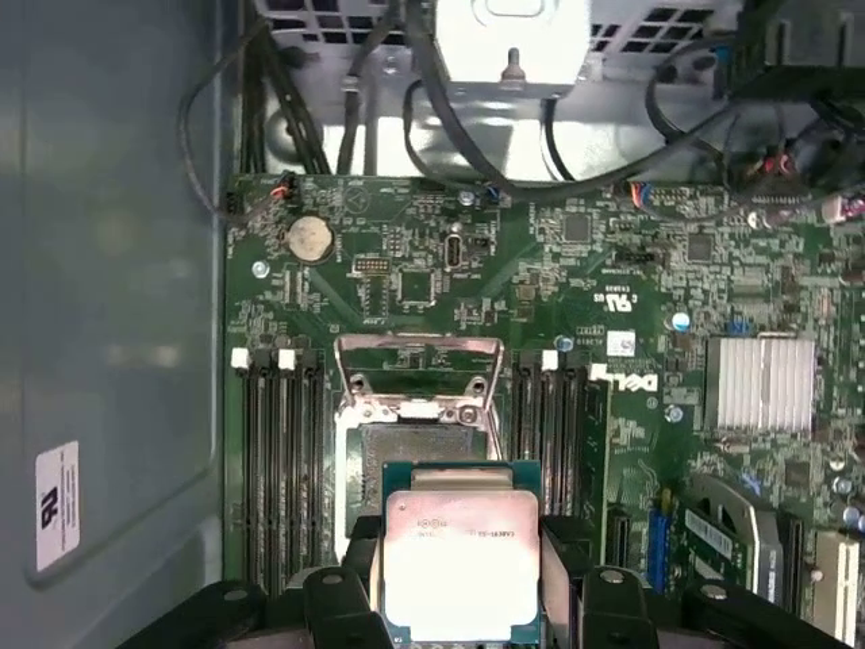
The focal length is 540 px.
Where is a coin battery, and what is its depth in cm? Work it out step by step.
Location: (311, 237)
Edge pixels: (293, 222), (328, 256)
Size in the image = √((328 − 293)² + (256 − 222)²) = 49 px
True size ≈ 2.2 cm
Depth = focal length × true size / size in the image = 540 × 2.2 / 49 = 24.2 cm
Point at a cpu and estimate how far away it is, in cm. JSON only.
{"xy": [462, 561], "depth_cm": 14.9}
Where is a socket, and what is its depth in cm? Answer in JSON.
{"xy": [418, 433], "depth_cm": 24.9}
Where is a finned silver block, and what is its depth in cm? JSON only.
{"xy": [764, 386], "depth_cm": 24.4}
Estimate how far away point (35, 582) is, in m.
0.135
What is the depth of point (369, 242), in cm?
25.1
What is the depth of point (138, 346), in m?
0.181
